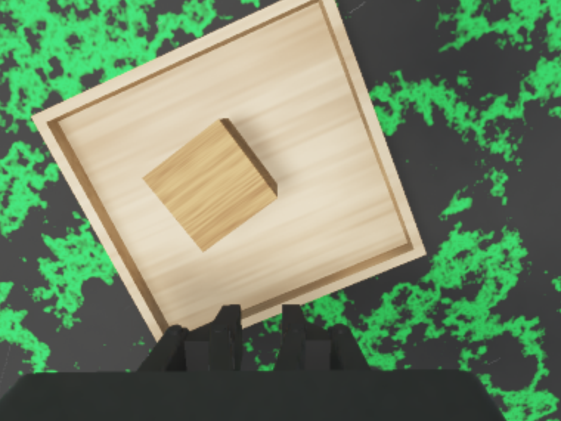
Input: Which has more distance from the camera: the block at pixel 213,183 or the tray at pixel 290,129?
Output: The tray is more distant.
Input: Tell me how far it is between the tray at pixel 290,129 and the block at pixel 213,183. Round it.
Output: Approximately 5 cm.
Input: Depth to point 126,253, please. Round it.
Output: Estimated at 19 cm.
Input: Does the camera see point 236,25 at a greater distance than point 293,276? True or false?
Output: false
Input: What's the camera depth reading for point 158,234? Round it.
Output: I'd estimate 19 cm.
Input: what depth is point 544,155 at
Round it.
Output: Point 544,155 sits about 19 cm away.
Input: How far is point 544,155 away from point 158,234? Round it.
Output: approx 16 cm
